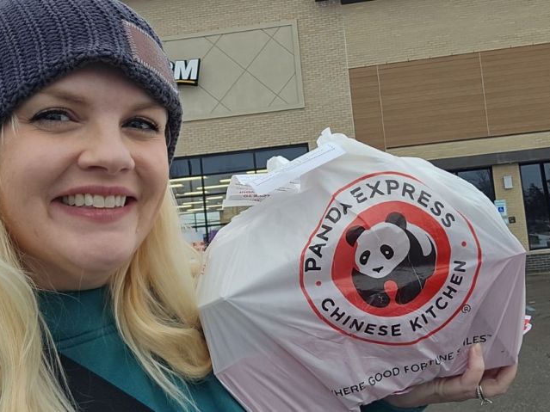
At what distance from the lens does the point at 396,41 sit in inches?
531

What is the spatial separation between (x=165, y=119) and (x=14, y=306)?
565 mm

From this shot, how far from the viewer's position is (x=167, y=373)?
1277 mm

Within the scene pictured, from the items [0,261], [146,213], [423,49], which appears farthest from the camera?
[423,49]

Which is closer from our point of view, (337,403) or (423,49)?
(337,403)

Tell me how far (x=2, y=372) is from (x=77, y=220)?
0.35 meters

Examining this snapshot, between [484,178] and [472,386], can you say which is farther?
[484,178]

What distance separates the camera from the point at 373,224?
1308 mm

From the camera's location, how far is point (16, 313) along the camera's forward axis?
3.64 feet

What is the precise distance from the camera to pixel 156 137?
127 cm

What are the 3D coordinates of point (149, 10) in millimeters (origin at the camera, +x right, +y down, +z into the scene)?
(-3448, -5365, 14031)

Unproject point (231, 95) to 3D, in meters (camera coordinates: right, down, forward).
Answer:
(-1.15, -2.99, 13.72)

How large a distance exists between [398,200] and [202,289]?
57cm

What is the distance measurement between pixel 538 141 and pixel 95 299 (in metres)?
13.9

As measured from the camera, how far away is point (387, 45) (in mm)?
13538

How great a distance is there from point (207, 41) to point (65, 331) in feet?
44.3

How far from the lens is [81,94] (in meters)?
1.10

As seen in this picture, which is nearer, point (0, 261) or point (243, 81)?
point (0, 261)

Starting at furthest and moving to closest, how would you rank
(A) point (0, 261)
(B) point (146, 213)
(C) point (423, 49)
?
(C) point (423, 49) > (B) point (146, 213) > (A) point (0, 261)

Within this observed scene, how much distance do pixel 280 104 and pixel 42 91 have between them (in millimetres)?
12752

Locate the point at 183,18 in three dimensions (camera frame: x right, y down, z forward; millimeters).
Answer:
(-2493, -5132, 13966)

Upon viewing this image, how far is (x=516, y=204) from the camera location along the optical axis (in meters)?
13.2

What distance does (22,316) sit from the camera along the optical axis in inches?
43.8
